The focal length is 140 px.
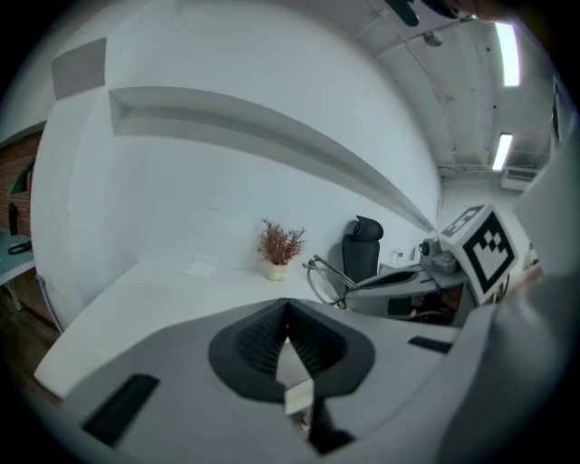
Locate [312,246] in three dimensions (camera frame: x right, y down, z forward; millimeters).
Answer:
(141, 87, 829)

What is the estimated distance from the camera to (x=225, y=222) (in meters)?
0.585

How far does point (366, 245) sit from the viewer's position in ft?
3.112

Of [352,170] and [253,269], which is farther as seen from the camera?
[352,170]

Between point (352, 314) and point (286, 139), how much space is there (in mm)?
797

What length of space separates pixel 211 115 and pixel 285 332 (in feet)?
2.631

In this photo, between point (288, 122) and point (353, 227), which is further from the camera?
point (353, 227)

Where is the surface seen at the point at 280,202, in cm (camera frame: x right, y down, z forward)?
(-4.5, -15.2, 69.1)

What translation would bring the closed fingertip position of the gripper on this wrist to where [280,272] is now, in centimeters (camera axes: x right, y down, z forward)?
(-4.7, 12.9, 49.2)

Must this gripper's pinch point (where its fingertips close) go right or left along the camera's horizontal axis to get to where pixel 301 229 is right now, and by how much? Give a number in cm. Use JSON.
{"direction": "right", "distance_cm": 6.1}

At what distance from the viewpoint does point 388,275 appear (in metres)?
0.154

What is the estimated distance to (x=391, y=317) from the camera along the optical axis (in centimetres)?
10.0

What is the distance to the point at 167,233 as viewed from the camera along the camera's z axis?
47.3 cm

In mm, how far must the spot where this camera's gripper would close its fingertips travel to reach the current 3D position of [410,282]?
110

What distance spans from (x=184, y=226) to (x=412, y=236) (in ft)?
9.107

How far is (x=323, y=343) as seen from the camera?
6.1 centimetres

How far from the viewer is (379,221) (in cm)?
116.1

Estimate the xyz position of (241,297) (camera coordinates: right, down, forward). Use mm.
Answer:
(-165, 229, 434)

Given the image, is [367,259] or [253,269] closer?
[253,269]

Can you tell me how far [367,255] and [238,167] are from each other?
1.032 m

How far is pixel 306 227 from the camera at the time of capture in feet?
2.590

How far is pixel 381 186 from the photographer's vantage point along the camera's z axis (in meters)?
1.054

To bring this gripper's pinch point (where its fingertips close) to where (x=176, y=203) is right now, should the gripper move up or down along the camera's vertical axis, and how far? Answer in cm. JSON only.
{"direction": "up", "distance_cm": 17.4}

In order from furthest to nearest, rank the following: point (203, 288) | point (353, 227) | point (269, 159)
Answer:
point (353, 227) > point (269, 159) > point (203, 288)

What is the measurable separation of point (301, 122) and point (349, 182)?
1.835 ft

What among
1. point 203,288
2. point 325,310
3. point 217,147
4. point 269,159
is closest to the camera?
point 325,310

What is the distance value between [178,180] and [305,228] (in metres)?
0.681
